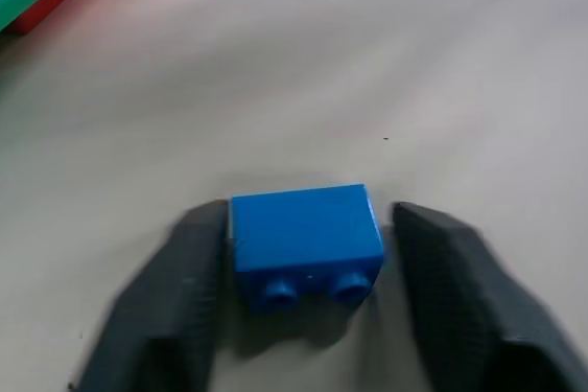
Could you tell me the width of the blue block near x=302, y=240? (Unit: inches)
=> around 1.2 inches
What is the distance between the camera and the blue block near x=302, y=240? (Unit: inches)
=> around 3.5 inches
